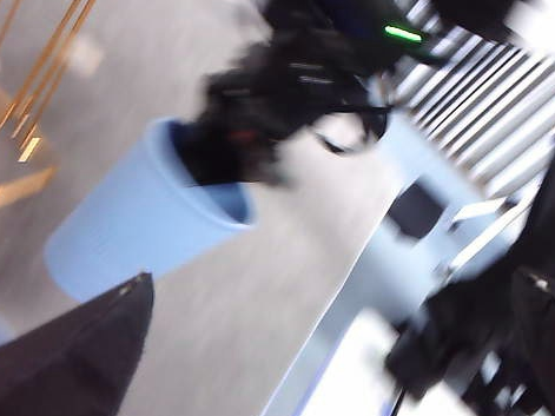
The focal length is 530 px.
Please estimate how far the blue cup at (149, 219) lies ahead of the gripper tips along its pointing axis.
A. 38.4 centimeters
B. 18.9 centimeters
B
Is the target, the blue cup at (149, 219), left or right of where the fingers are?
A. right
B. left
B
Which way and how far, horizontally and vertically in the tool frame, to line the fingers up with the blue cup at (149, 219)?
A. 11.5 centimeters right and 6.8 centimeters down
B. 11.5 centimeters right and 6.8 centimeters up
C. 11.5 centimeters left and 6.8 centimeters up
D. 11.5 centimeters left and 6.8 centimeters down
D
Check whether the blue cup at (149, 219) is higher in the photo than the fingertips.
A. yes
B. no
A
